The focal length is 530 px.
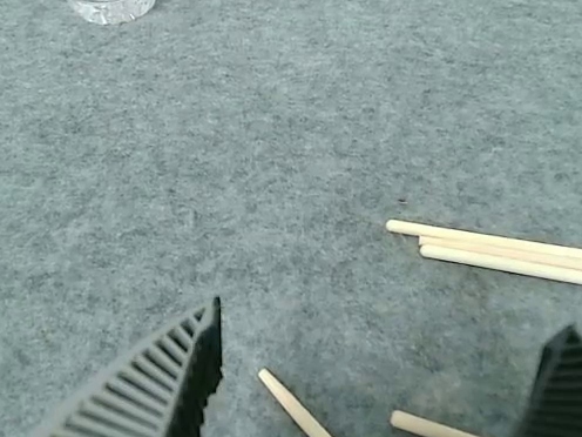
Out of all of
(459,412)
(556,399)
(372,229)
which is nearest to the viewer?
(556,399)

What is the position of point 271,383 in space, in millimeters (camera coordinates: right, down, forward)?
(-7, 60, 191)

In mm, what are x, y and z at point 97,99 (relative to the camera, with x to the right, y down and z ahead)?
(-109, -67, 294)

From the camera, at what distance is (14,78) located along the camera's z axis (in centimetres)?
30.6

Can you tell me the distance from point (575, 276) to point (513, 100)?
0.114m

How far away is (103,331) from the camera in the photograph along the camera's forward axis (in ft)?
0.670

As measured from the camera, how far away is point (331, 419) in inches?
7.29

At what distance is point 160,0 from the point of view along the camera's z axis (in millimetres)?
359

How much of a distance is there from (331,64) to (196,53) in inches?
3.23

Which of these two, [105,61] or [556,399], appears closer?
[556,399]

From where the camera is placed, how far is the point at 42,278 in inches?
8.63

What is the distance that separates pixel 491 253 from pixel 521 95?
115 mm

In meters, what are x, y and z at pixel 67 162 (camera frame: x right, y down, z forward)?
(-0.113, -0.028, 0.262)

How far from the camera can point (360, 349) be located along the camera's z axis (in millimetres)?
202

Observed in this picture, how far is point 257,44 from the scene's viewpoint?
1.074 feet

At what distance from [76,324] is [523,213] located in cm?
19.8

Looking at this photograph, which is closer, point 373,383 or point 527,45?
point 373,383

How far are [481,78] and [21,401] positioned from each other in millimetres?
277

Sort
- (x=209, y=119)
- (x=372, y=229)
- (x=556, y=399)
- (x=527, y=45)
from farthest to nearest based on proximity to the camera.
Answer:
(x=527, y=45), (x=209, y=119), (x=372, y=229), (x=556, y=399)

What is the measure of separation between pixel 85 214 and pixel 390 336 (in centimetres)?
14.6

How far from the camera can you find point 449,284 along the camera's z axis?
0.220 m

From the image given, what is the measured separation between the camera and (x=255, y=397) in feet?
0.622

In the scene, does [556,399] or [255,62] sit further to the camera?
[255,62]
